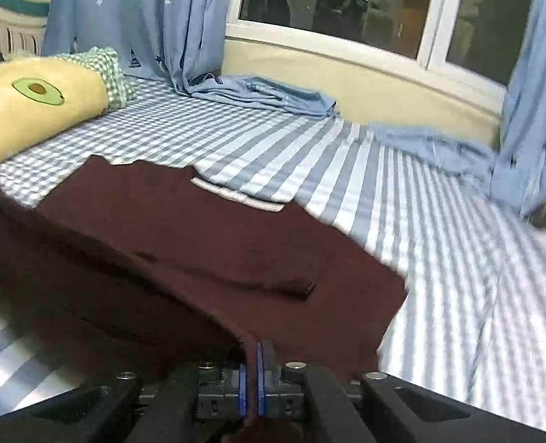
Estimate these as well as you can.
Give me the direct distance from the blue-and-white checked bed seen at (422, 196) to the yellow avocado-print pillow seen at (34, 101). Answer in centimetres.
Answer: 97.8 cm
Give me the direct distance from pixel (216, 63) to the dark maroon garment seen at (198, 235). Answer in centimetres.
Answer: 106.2 cm
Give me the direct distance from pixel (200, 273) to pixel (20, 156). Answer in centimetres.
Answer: 58.2 cm
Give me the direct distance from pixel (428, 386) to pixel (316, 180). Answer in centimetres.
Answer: 53.6 cm
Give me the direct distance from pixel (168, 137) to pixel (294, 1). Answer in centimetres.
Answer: 92.2 cm
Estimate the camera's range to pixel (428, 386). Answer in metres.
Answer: 0.373 m
